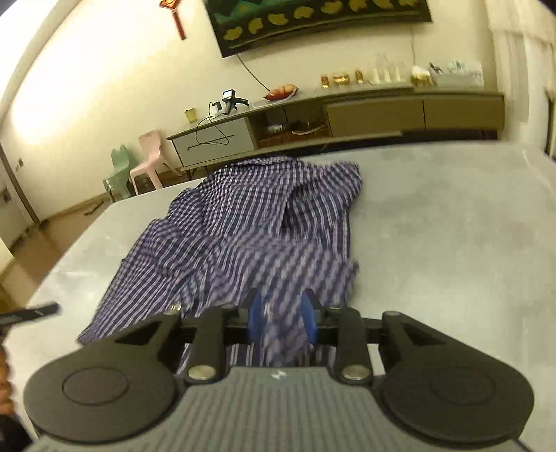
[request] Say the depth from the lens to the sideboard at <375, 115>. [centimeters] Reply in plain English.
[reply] The sideboard at <375, 115> lies at roughly 127 centimetres from the camera.
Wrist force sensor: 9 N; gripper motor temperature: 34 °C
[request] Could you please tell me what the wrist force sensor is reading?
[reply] 9 N
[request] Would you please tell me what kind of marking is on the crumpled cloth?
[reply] Small, light repeated marks on a dark background.
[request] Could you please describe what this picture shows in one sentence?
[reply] A dark patterned piece of fabric lies crumpled on a pale tabletop in front of a black gripper, with a long cabinet holding various items, a screen on the wall and small chairs in the background.
